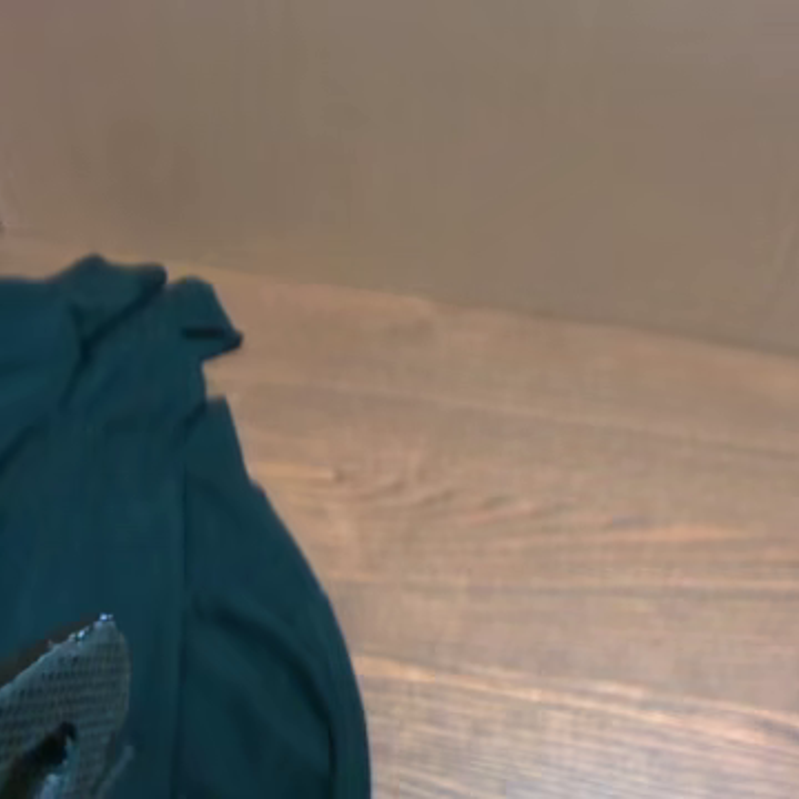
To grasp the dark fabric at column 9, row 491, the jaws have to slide left.
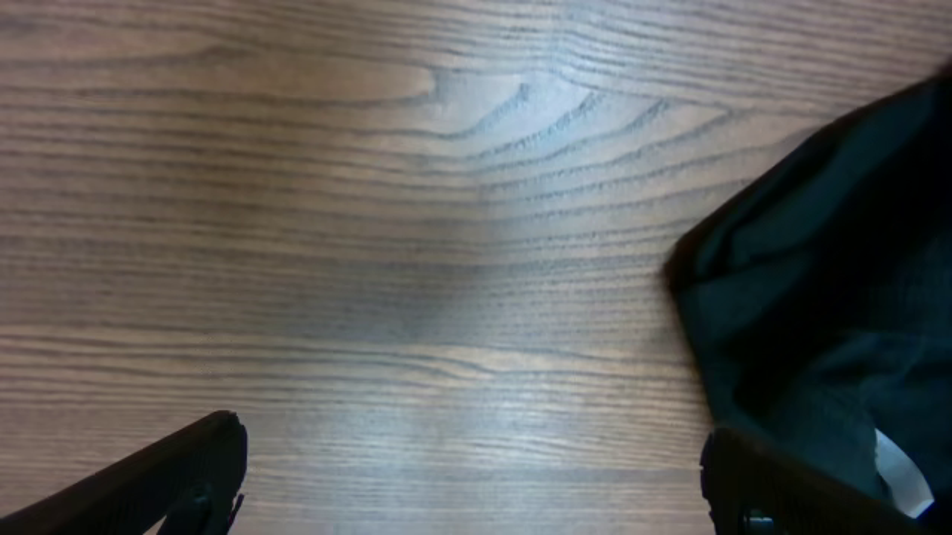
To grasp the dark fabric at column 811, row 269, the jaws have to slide right.
